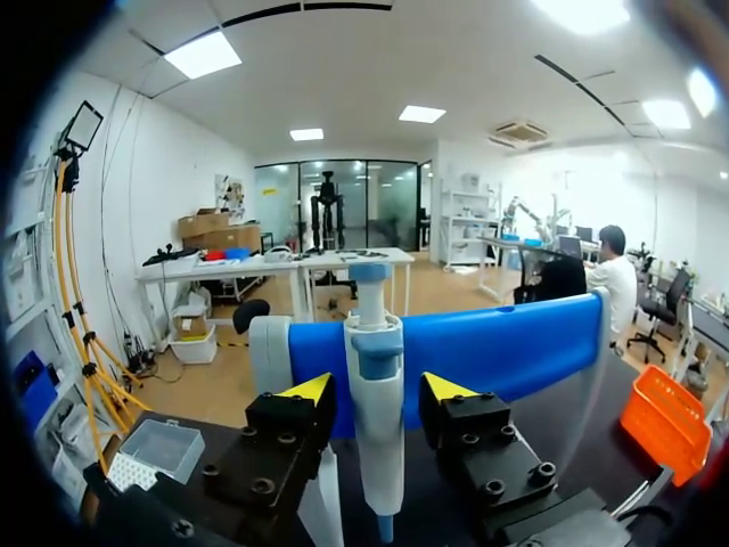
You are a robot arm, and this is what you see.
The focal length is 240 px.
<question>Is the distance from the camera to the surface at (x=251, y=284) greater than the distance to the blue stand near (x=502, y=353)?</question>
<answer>Yes</answer>
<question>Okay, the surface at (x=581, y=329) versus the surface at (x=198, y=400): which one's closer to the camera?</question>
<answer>surface at (x=581, y=329)</answer>
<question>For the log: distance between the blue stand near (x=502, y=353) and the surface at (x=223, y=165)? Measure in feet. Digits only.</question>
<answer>15.5</answer>
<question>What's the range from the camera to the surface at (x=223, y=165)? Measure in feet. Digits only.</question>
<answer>10.8</answer>
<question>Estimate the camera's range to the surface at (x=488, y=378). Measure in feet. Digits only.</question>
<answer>0.4</answer>
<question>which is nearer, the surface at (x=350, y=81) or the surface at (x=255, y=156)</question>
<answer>surface at (x=350, y=81)</answer>
